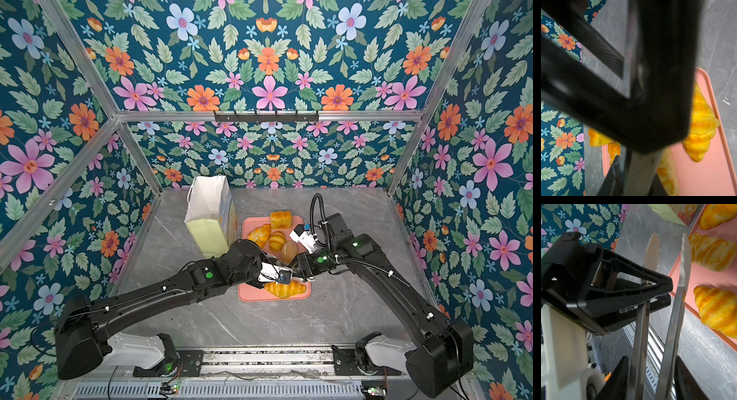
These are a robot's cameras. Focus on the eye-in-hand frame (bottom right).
Q: Is the flaky pastry @ (711, 252) further left than the gripper is? Reply YES or NO.
A: NO
Q: Is the croissant @ (727, 316) further left than the gripper is? Reply YES or NO.
A: NO
Q: The croissant @ (727, 316) — depth? Report lengths in millimeters.
A: 198 millimetres
Q: For this image, determine the depth of the flaky pastry @ (711, 252). Report lengths in millimeters.
A: 220 millimetres
